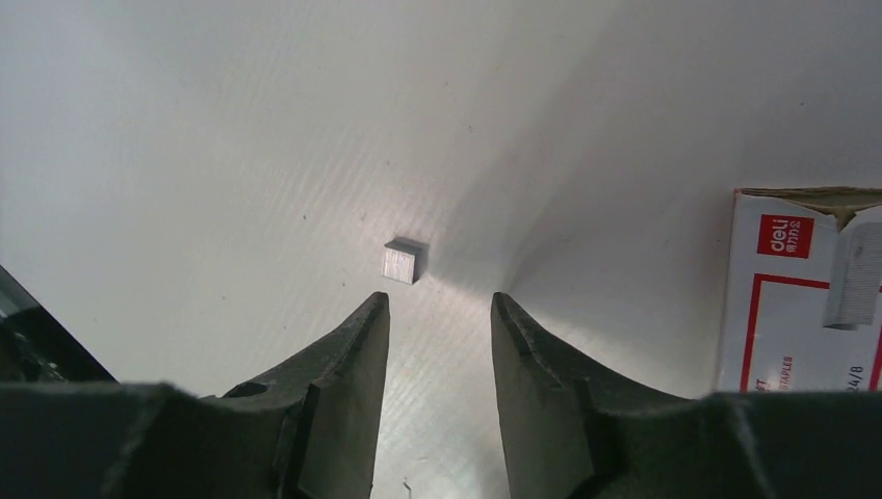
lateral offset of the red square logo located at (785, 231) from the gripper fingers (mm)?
right: 82 mm
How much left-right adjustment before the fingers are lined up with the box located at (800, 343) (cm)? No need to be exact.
right: 9 cm
